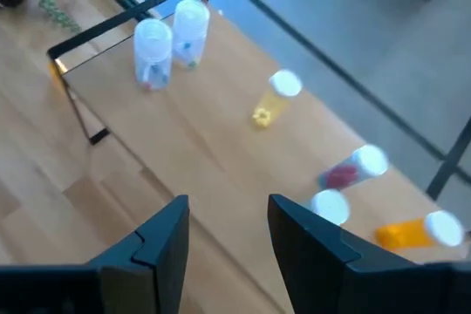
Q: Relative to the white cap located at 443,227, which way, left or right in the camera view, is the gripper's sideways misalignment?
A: left
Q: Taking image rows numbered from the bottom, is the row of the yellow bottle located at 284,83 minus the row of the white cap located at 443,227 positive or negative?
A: positive
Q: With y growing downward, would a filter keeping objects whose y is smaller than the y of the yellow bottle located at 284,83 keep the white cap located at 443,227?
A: no
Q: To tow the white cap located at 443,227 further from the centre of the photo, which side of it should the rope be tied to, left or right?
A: right
